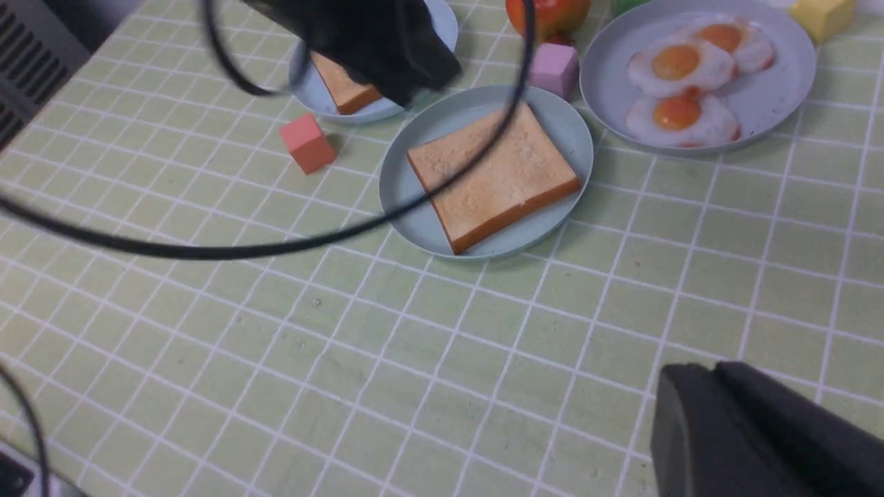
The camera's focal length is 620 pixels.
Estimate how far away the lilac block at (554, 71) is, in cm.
55.4
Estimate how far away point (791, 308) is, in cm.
42.6
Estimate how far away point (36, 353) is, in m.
0.579
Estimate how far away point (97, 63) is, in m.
0.817
